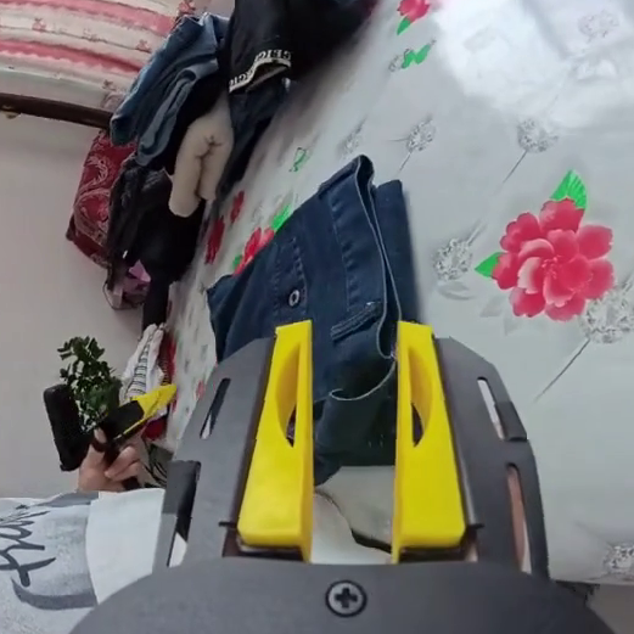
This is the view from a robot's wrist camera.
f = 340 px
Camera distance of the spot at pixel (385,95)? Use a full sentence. From the lens, the spot at pixel (385,95) is about 327 mm away.
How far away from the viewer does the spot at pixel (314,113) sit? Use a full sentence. The spot at pixel (314,113) is at a depth of 467 mm.
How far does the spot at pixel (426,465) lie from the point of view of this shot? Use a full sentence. Relative to the camera, the spot at pixel (426,465) sits at a depth of 68 mm.
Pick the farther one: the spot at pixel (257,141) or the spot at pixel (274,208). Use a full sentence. Out of the spot at pixel (257,141) and the spot at pixel (274,208), the one further from the camera is the spot at pixel (257,141).
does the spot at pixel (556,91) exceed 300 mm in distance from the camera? No.
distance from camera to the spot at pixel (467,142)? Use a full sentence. The spot at pixel (467,142) appears at a camera distance of 228 mm.
